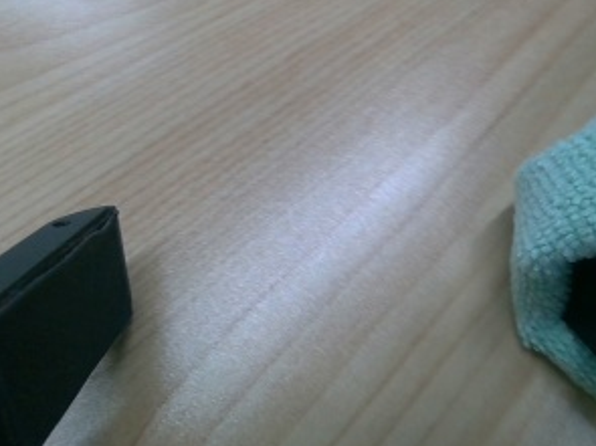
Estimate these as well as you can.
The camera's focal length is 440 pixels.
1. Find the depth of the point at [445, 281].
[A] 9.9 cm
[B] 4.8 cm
A
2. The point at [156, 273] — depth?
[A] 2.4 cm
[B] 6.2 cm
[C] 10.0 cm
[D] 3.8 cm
C
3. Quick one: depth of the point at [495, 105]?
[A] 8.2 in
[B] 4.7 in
B
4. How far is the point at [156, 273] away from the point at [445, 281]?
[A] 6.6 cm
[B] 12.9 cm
A
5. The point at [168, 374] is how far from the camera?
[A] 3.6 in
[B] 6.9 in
A
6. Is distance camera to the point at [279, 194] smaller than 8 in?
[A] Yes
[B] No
A
